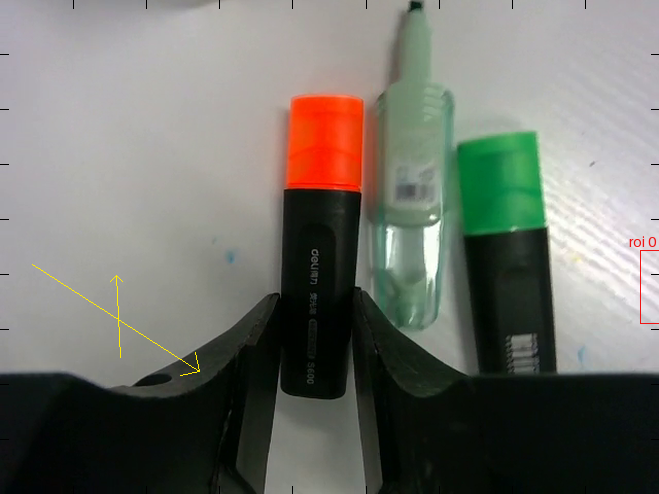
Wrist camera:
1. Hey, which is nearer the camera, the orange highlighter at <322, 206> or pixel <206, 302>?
orange highlighter at <322, 206>
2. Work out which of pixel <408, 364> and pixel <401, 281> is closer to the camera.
pixel <408, 364>
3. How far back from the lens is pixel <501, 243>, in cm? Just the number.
13.3
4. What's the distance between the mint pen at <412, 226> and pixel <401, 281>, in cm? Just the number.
2.0
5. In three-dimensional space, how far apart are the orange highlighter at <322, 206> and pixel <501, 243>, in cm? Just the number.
6.0
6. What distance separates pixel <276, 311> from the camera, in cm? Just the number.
12.9
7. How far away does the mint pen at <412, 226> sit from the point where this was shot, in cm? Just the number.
14.3
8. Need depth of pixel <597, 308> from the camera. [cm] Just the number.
14.4
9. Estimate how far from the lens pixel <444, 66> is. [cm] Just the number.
14.9
